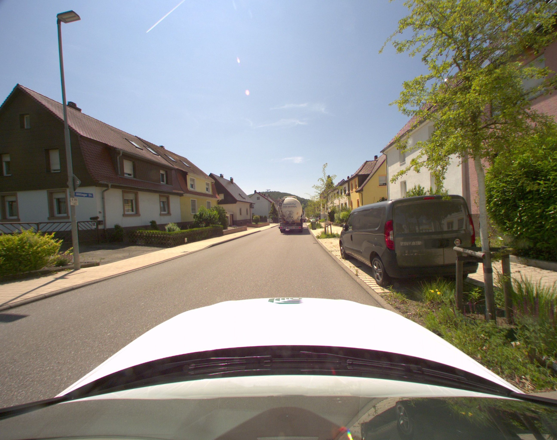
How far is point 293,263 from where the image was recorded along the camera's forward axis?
7233mm

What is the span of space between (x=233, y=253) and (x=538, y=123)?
376 inches

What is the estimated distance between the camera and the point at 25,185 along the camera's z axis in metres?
13.0

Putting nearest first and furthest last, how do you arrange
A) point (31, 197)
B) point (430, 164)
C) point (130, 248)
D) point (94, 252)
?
point (430, 164) < point (94, 252) < point (130, 248) < point (31, 197)

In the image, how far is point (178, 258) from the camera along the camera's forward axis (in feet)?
28.6

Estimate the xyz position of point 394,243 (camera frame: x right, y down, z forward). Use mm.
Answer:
(2178, 476, 4053)

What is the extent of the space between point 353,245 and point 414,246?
7.38ft

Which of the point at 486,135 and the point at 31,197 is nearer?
the point at 486,135

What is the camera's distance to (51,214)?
12.9 meters

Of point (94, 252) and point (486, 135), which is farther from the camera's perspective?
point (94, 252)

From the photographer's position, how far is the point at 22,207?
13123 mm

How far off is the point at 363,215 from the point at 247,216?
3887 cm

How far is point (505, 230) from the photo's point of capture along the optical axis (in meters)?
5.30

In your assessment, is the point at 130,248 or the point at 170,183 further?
the point at 170,183

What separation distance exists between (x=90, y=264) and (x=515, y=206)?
12.9 metres

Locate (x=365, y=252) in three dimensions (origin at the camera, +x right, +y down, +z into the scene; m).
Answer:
(2.04, 0.82, 5.14)

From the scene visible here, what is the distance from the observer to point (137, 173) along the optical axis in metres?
15.6

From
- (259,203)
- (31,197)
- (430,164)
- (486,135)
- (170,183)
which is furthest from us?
(259,203)

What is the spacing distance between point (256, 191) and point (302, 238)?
57.8 m

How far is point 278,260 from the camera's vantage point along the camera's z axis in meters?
7.78

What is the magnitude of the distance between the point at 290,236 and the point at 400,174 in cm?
1592

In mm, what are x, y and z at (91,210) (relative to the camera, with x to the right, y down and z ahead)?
(-11570, -493, 12593)

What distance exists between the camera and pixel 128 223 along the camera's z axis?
14.7 m
